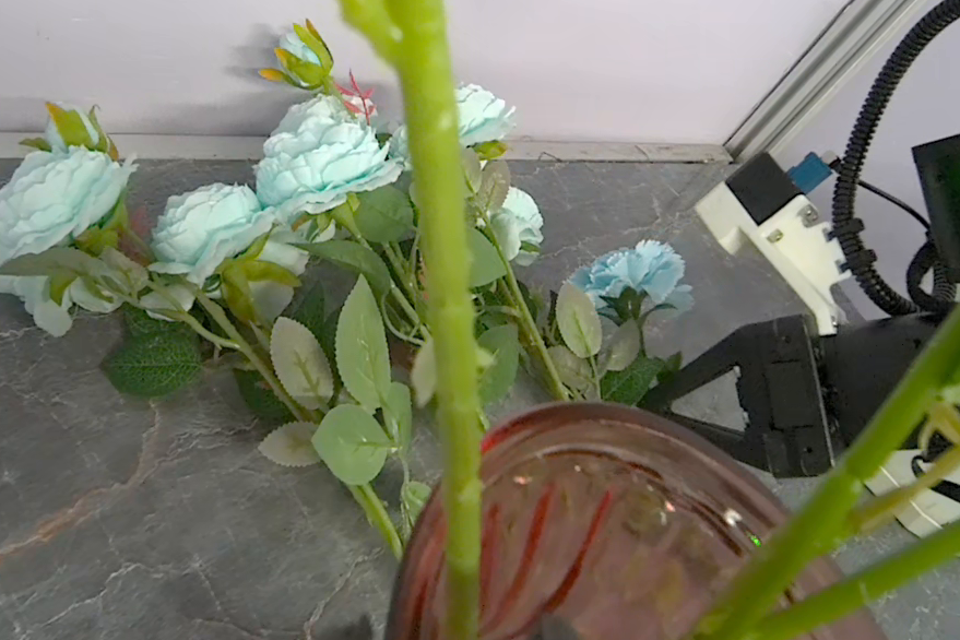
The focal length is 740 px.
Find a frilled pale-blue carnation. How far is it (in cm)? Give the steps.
Position in the image: (322, 156)
Edge pixels: (256, 182), (372, 130)
Span in pixels = sqrt((372 - 256)^2 + (182 - 130)^2) = 127 px
Real span: about 6.2 cm
Distance from the camera = focal length * real span / span in pixels = 740 * 6.2 / 127 = 36.1 cm
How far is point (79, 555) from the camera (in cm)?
27.9
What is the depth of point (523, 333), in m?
0.408
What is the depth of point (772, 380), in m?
0.316
